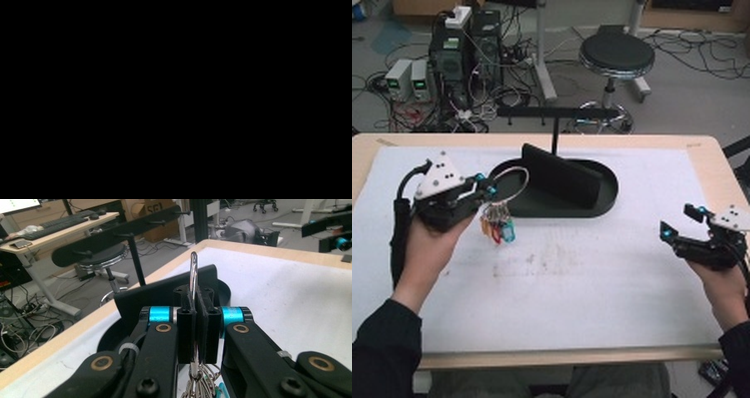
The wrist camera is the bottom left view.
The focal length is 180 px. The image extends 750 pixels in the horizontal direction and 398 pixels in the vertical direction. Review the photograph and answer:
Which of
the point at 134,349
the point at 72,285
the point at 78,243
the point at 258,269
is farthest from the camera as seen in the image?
the point at 72,285

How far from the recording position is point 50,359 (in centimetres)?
33.7

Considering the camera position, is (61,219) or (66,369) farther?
(61,219)

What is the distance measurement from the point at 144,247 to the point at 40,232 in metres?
1.42

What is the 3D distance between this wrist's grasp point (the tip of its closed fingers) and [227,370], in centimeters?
4.5

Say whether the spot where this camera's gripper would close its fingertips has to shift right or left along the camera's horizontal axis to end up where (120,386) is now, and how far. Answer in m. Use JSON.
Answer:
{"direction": "left", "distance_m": 0.026}

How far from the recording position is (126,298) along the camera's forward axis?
0.970 ft

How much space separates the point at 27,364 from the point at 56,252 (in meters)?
0.26

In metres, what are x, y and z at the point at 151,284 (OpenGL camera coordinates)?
(-0.042, 0.025, -0.309)

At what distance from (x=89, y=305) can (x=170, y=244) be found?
1.39 m

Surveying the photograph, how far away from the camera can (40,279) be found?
1.45 m

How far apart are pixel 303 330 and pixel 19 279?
8.883ft

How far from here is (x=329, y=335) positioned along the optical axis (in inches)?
11.30

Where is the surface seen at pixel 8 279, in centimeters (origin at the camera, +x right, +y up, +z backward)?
(-189.3, 21.2, -202.3)

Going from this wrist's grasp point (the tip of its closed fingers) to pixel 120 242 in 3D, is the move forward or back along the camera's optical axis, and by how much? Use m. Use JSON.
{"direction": "forward", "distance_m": 0.158}

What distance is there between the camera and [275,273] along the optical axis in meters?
0.45

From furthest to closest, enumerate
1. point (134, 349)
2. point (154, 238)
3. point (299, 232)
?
point (154, 238) > point (299, 232) > point (134, 349)

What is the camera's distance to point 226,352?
78 mm

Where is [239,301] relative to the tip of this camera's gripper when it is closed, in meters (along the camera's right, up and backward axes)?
(0.126, 0.001, -0.271)

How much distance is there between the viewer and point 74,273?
7.119ft

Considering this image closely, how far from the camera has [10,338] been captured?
1.24m

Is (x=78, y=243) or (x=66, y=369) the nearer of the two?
(x=78, y=243)

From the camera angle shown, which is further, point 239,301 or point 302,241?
point 302,241

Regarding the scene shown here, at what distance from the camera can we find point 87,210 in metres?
1.60

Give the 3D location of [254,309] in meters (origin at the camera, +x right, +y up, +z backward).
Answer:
(0.156, -0.022, -0.358)

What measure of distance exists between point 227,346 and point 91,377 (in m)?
0.05

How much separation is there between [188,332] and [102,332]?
1.097 feet
